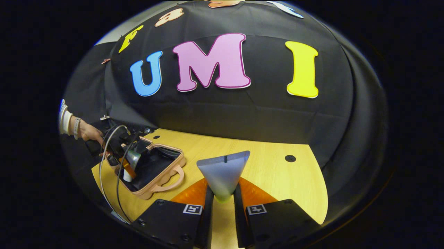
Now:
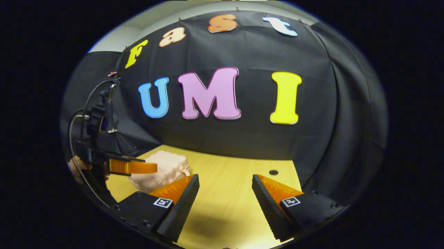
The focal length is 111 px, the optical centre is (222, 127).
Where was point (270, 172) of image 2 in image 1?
[285, 157]
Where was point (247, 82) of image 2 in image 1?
[257, 48]
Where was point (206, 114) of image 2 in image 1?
[206, 84]
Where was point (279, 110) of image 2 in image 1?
[297, 81]
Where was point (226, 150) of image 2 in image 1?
[232, 131]
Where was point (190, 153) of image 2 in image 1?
[189, 136]
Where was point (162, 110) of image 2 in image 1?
[154, 86]
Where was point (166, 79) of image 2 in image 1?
[160, 53]
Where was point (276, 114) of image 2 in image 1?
[294, 85]
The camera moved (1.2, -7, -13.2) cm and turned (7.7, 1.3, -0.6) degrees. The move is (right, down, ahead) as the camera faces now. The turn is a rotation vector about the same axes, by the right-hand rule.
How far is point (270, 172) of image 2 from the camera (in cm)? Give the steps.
Match in image 1: (285, 157)
Lens distortion: too large to triangulate
Depth ≈ 55.3 cm
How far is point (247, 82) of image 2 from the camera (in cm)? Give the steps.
Match in image 1: (257, 48)
Lens distortion: too large to triangulate
Depth ≈ 52.2 cm
